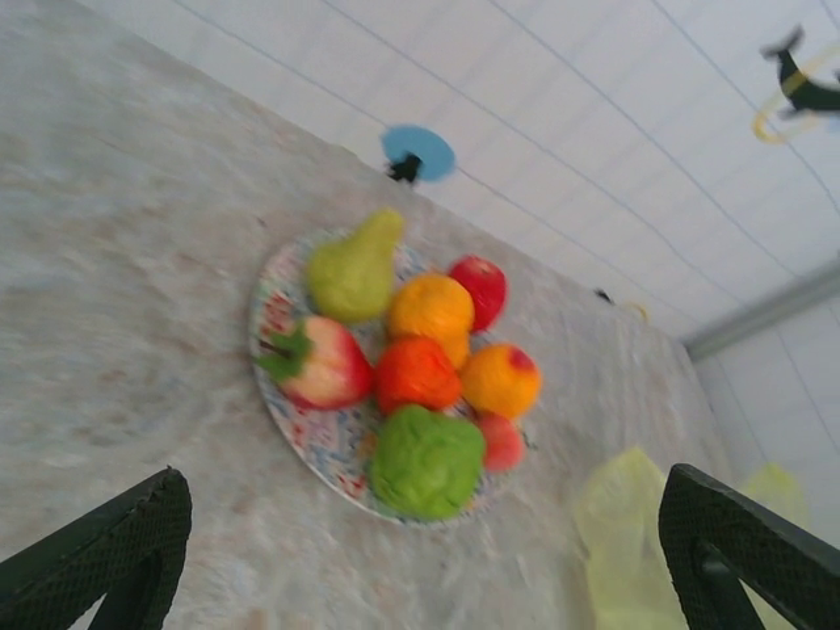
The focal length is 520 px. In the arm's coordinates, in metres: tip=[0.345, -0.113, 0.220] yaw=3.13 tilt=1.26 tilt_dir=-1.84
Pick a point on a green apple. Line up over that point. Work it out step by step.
Green apple: pixel (423, 460)
Going straight down, the gripper lands: below the picture
Gap right in the picture ≈ 0.117 m
Gap up in the picture ≈ 0.092 m
Picture right, in the arm's axes = (cos(yaw), sin(yaw)) = (cos(3.13), sin(3.13)) = (-1.000, 0.012)
Picture up, in the arm's axes = (-sin(yaw), cos(yaw)) = (-0.012, -1.000)
Move = gap right × picture right + gap up × picture up = 0.117 × (-1.000, 0.012) + 0.092 × (-0.012, -1.000) = (-0.118, -0.091) m
Target = tip + move = (0.345, -0.113) + (-0.118, -0.091) = (0.227, -0.204) m
Length of the move = √((-0.118)² + (-0.091)²) = 0.149 m
Lined up before moving (within 0.02 m)? 0.149 ≥ 0.02, so no
